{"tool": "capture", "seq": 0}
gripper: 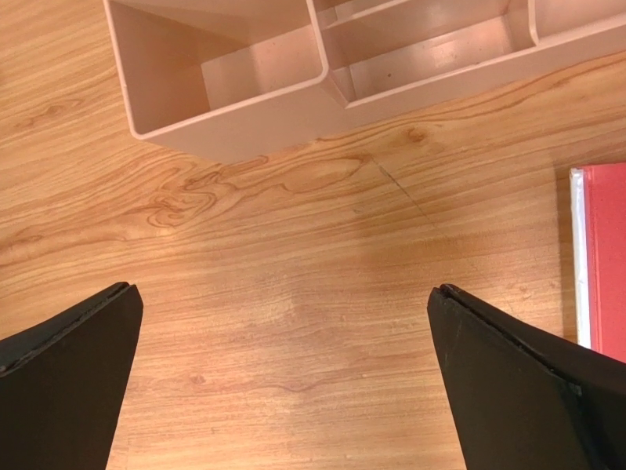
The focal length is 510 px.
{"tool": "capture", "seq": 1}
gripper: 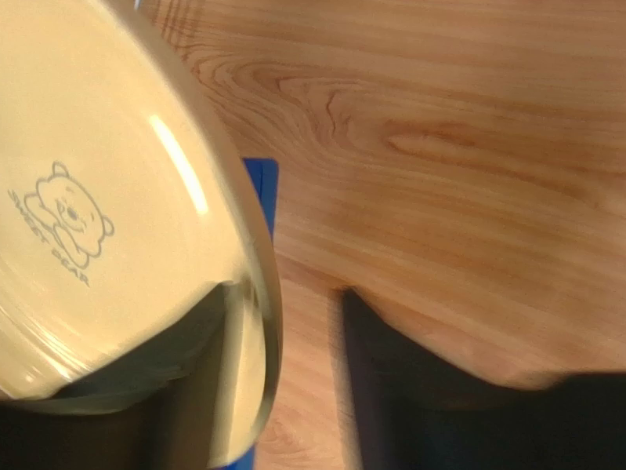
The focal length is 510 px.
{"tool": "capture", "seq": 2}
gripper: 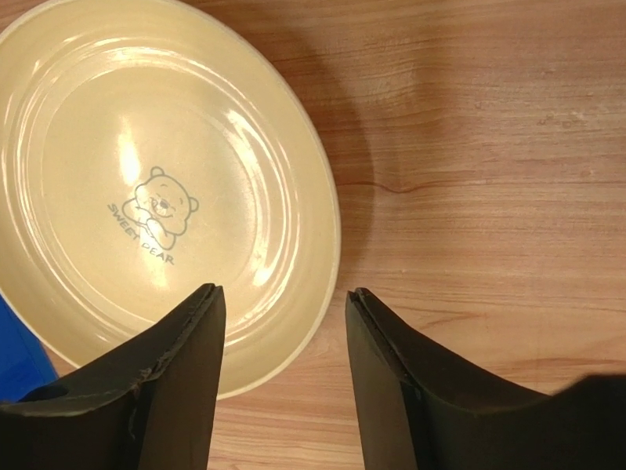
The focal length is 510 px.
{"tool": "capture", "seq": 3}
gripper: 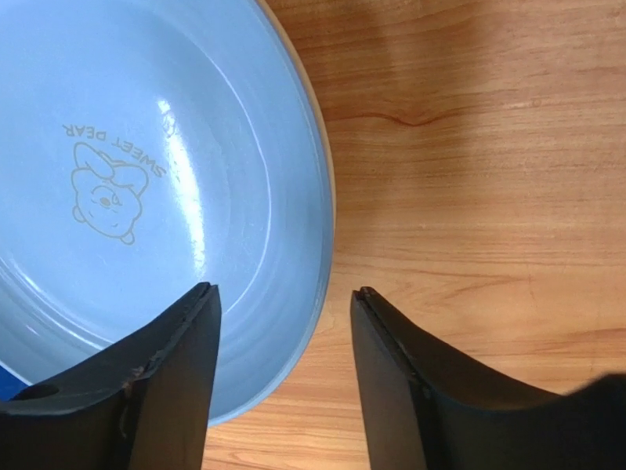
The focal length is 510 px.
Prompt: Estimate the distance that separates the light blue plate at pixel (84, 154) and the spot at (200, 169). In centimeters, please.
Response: about 5.0 centimeters

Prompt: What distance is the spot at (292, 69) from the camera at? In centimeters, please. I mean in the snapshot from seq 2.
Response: about 21.8 centimeters

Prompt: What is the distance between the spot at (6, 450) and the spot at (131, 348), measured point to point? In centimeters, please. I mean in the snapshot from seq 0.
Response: about 6.2 centimeters

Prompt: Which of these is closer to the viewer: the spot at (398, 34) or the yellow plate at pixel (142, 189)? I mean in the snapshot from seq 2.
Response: the spot at (398, 34)

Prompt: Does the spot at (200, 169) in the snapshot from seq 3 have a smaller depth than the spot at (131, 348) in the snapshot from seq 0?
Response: nope

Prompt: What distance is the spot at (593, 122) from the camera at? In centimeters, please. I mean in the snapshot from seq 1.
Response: about 23.3 centimeters

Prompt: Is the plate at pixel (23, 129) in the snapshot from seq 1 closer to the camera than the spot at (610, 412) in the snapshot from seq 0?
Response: nope

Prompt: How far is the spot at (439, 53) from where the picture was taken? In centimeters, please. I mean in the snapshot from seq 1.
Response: about 26.7 centimeters

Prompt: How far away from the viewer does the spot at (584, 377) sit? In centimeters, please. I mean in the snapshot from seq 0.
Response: about 8.0 centimeters

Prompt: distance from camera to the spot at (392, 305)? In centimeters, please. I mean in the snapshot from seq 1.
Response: about 28.1 centimeters

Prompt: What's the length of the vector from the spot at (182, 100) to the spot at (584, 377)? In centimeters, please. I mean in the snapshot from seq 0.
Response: about 21.7 centimeters

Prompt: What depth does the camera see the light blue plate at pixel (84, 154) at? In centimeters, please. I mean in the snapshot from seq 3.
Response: about 19.1 centimeters

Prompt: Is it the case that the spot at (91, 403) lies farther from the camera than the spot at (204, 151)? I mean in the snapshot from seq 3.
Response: nope

